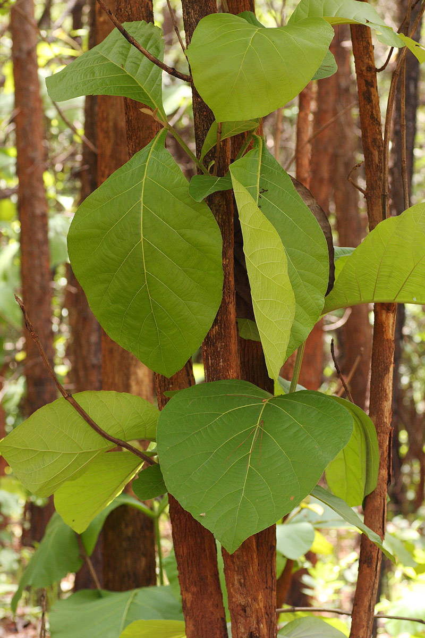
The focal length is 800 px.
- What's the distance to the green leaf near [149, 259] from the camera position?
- 0.867 m
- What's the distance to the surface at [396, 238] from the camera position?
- 0.929 m
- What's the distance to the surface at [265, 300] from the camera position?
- 0.793 m
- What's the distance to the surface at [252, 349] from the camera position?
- 1.021 m
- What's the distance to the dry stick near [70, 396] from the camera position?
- 0.924 m
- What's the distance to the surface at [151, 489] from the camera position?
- 0.965 m
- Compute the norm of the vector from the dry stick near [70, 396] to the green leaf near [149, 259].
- 0.190 m
